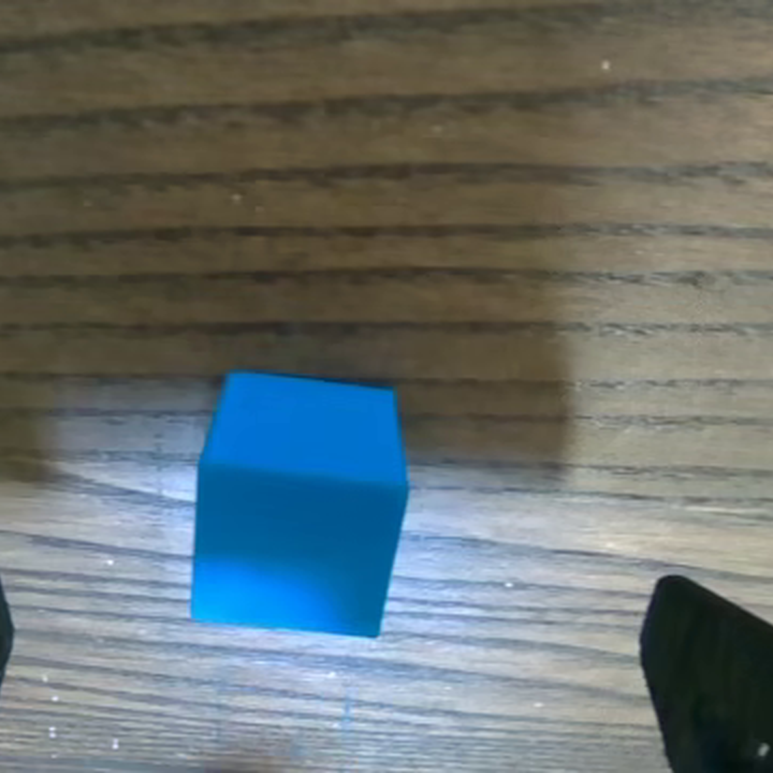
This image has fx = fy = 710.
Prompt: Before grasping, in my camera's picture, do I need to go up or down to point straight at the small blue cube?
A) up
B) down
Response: A) up

